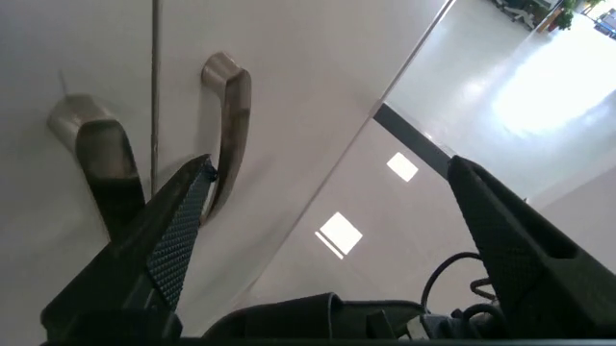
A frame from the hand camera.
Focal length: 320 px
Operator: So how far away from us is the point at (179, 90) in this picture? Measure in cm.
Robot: 10.2
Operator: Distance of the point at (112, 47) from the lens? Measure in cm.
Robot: 7.5
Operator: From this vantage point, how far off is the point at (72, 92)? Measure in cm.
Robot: 7.4
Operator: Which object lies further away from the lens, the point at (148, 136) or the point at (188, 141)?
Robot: point at (188, 141)
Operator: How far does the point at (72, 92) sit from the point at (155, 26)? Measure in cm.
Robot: 2.6
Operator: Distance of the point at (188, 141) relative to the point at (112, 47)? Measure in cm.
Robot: 5.5
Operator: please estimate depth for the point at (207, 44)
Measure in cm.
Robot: 9.8
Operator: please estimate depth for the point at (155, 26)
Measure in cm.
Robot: 7.9
